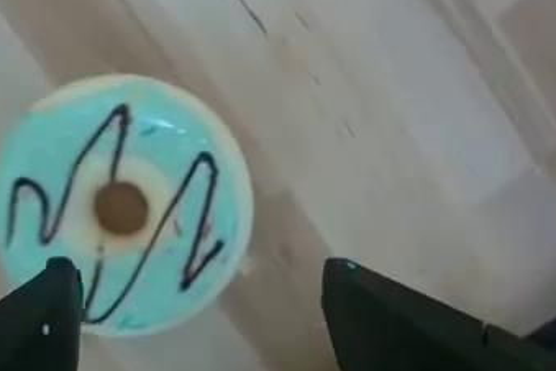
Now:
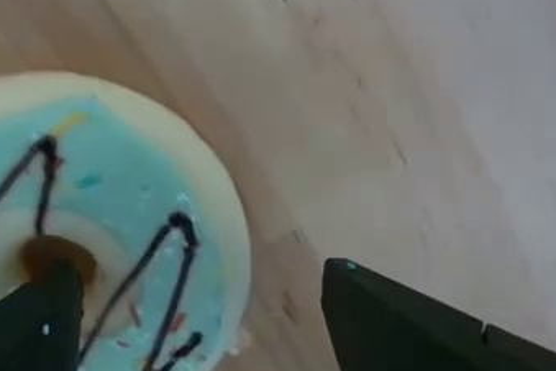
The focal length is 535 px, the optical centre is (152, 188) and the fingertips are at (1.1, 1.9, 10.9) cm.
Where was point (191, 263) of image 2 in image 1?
[214, 187]
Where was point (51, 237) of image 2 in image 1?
[119, 183]
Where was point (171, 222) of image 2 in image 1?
[200, 158]
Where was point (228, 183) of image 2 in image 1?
[237, 147]
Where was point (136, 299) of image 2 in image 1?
[178, 215]
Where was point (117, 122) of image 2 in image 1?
[165, 95]
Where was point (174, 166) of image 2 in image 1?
[201, 122]
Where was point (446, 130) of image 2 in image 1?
[380, 111]
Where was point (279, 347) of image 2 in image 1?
[278, 283]
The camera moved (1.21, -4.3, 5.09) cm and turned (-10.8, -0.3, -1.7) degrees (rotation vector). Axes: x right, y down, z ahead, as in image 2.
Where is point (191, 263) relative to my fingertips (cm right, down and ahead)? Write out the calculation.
Same point in image 1: (214, 187)
Lens distortion: small
Without the rotation = (214, 187) rotated by (10.8, 0.3, 1.7) degrees = (220, 87)
Parallax in y = 87 − 263 = -176 px
Pixels from centre = 87 − 188 = -101 px
Depth = (focal length × move down − pixels from centre × move ahead) / parallax = (535 × (-4.3) − (-101) × 5.09) / (-176) = (-2300.5 − (-514.09)) / (-176) = -1786.41 / (-176) = 10.2 cm
Right of the camera = (x − centre x) × depth / focal length = (191 − 152) × 10.2 / 535 = 0.7 cm
Down from the camera = (y − centre y) × depth / focal length = (263 − 188) × 10.2 / 535 = 1.4 cm
From the fingertips = (right, down, depth) − fingertips = (0.7, 1.4, 10.2) − (1.1, 1.9, 10.9) = (-0.4, -0.5, -0.7) cm
Between the fingers? yes
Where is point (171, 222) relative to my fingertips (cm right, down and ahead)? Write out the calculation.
Same point in image 1: (200, 158)
Lens distortion: small
Without the rotation = (200, 158) rotated by (10.8, 0.3, 1.7) degrees = (207, 56)
Parallax in y = 56 − 222 = -166 px
Pixels from centre = 56 − 188 = -132 px
Depth = (focal length × move down − pixels from centre × move ahead) / parallax = (535 × (-4.3) − (-132) × 5.09) / (-166) = (-2300.5 − (-671.88)) / (-166) = -1628.62 / (-166) = 9.8 cm
Right of the camera = (x − centre x) × depth / focal length = (171 − 152) × 9.8 / 535 = 0.3 cm
Down from the camera = (y − centre y) × depth / focal length = (222 − 188) × 9.8 / 535 = 0.6 cm
From the fingertips = (right, down, depth) − fingertips = (0.3, 0.6, 9.8) − (1.1, 1.9, 10.9) = (-0.8, -1.3, -1.1) cm
Between the fingers? maybe
